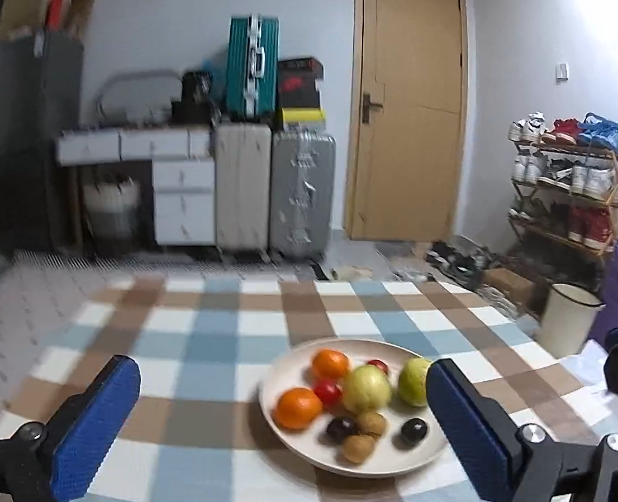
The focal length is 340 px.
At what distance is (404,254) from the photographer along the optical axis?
2.290m

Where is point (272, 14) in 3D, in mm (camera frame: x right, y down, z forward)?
(-217, -1619, 1936)

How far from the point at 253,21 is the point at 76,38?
4.205ft

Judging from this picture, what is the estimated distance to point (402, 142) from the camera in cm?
238.4

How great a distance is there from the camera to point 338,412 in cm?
30.8

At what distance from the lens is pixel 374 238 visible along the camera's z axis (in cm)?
259.3

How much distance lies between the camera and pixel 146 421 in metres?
0.265

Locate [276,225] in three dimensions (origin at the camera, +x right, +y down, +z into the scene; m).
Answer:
(-0.182, -0.141, 1.917)

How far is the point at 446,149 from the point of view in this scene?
245.5cm

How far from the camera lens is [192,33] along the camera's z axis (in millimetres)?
1888

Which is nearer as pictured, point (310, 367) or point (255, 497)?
point (255, 497)

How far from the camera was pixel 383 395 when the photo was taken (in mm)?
291

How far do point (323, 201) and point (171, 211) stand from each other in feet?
2.807

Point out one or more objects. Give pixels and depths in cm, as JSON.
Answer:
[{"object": "shoe rack", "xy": [571, 183], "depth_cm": 120.6}]

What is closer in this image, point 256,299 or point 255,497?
point 255,497

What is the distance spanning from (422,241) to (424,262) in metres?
0.532

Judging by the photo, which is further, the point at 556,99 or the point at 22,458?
the point at 556,99

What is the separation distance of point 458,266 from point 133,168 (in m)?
2.059
